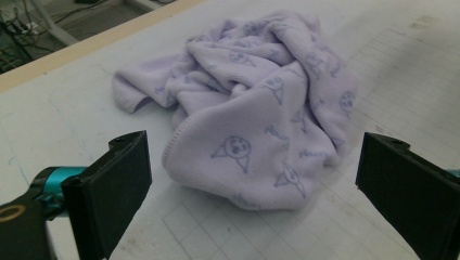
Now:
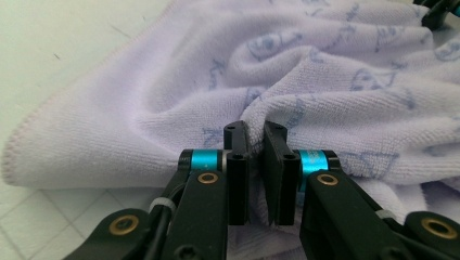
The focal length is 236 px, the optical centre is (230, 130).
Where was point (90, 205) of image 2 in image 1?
[209, 215]
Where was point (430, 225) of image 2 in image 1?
on the gripper
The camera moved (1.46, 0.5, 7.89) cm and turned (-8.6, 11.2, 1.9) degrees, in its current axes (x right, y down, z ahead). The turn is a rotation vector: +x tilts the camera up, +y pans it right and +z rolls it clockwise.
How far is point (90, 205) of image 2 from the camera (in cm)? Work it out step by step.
In image 1: (209, 215)
Lens distortion: small
With the camera's turn undone = (209, 215) rotated by (8.6, -11.2, -1.9) degrees = (165, 180)
Parallax in x = 165 - 90 = 75 px
Pixels from centre = 165 - 230 = -65 px
Depth = (focal length * move right - pixels from centre * move ahead) / parallax = (236 * 1.46 - (-65) * 7.89) / 75 = (344.56 - (-512.85)) / 75 = 857.41 / 75 = 11.4 cm
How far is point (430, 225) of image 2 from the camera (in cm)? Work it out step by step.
In image 1: it moves with the camera, so can't triangulate
Depth by eye ≈ 5.8 cm
